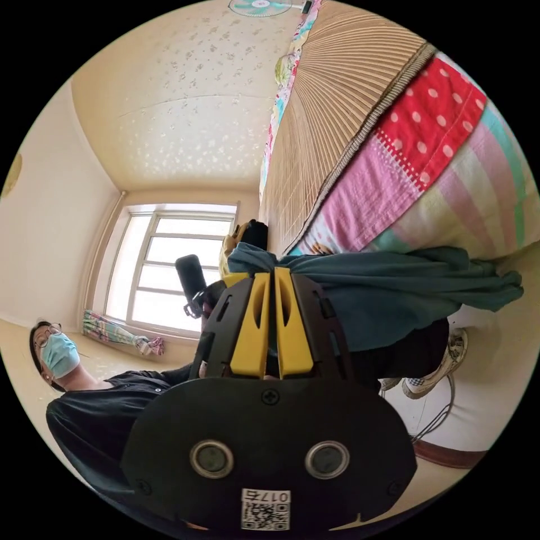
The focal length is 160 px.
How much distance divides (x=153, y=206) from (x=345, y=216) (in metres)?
2.664

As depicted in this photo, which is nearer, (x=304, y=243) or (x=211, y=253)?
(x=304, y=243)

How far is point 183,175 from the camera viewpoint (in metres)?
1.668

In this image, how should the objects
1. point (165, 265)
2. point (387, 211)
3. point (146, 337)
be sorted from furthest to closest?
point (165, 265) → point (146, 337) → point (387, 211)

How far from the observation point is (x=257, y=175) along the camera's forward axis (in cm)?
172.7

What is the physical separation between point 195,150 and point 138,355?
241.0cm

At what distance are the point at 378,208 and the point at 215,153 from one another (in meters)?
1.986

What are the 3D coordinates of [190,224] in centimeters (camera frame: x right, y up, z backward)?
(-113.9, 74.4, -205.3)

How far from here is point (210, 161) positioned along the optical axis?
1509mm

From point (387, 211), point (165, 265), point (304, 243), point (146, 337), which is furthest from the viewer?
point (165, 265)

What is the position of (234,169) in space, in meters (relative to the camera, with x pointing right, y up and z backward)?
(-0.429, 1.297, -1.641)

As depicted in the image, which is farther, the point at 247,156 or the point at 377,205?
the point at 247,156

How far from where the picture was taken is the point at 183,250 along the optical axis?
1920mm

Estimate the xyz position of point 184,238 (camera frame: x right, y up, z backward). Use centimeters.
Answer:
(-118.3, 51.6, -196.7)

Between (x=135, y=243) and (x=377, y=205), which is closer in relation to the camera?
(x=377, y=205)

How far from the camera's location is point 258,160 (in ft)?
4.961

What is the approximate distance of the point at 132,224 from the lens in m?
1.900

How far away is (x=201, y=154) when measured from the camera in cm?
141.2

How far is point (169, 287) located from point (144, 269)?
20.31 inches

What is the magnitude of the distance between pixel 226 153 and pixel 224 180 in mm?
420

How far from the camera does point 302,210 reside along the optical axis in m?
0.284

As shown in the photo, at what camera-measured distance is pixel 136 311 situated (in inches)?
63.21

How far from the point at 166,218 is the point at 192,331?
1700 mm
